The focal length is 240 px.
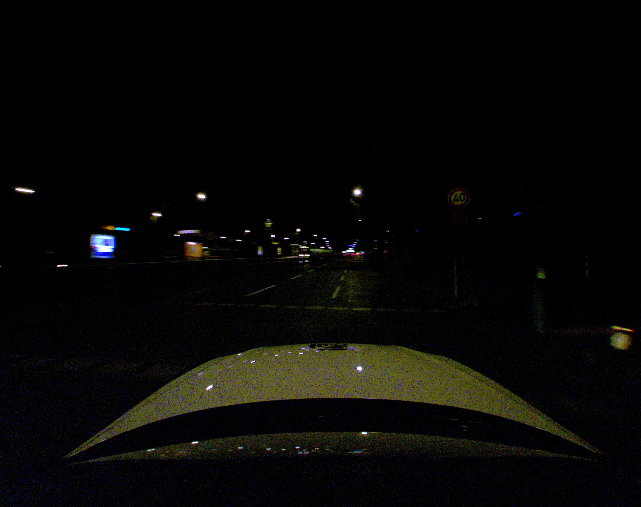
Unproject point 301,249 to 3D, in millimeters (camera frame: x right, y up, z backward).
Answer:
(-5853, 693, -60186)

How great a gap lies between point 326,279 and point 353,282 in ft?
6.60

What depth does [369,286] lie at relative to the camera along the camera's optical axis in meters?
11.6

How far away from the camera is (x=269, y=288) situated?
1087 cm

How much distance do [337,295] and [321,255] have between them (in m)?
65.3

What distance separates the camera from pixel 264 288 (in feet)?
35.9

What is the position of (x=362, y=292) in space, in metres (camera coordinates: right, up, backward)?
(1.51, -1.61, -9.72)

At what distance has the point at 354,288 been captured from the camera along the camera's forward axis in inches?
429

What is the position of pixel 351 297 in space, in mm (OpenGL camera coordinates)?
(946, -1604, -8508)

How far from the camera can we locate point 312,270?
22297 mm

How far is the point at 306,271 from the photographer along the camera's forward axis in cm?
2109

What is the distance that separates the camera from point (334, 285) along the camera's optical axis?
11898 mm

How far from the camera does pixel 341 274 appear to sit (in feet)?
60.0

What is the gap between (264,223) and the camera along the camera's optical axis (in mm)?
66239
